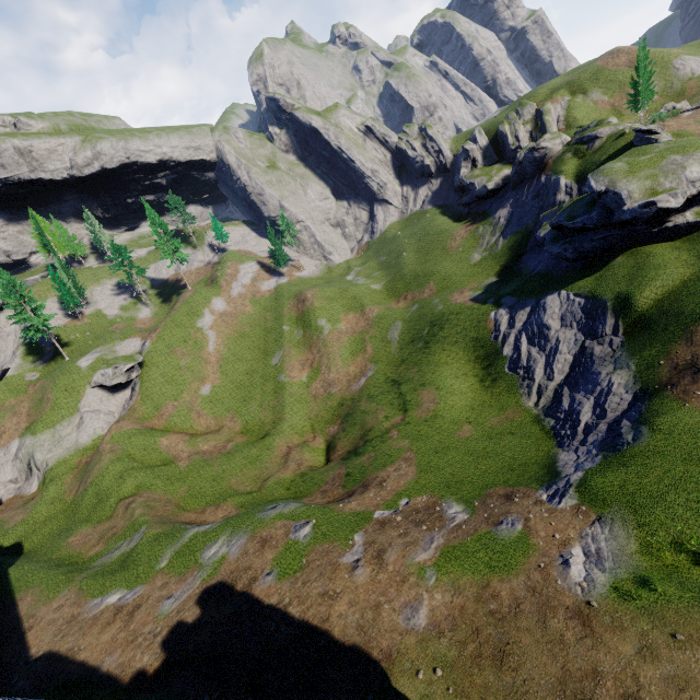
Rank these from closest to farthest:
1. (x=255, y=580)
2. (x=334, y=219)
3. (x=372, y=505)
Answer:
(x=255, y=580) < (x=372, y=505) < (x=334, y=219)

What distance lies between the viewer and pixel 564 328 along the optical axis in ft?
107

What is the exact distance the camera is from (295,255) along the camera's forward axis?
250ft

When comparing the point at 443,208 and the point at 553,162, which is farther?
the point at 443,208

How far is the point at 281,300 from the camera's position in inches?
2517

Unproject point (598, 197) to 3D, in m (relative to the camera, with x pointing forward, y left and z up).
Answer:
(31.17, -22.16, 13.59)

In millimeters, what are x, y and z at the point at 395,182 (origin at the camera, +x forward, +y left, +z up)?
(75250, -9759, 36096)

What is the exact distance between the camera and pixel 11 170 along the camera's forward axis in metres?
65.0

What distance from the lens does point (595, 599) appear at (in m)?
14.6

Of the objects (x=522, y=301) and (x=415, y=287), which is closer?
(x=522, y=301)

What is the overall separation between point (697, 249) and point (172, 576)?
46.3 m

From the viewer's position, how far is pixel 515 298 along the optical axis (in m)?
39.2

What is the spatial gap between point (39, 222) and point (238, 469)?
66054mm

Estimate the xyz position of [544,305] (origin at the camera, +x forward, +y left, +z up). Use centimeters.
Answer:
(3531, -1959, 447)

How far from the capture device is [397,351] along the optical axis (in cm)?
4800

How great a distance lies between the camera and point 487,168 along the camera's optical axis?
60.9 meters

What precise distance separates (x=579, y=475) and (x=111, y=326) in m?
73.2

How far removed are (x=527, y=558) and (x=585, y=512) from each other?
14.4 ft

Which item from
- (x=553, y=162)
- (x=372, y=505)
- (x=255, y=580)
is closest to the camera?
(x=255, y=580)

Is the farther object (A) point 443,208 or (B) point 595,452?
(A) point 443,208

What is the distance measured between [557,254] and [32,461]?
67.8 metres

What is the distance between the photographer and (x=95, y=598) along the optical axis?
2459 centimetres

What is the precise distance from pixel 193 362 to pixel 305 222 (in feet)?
124
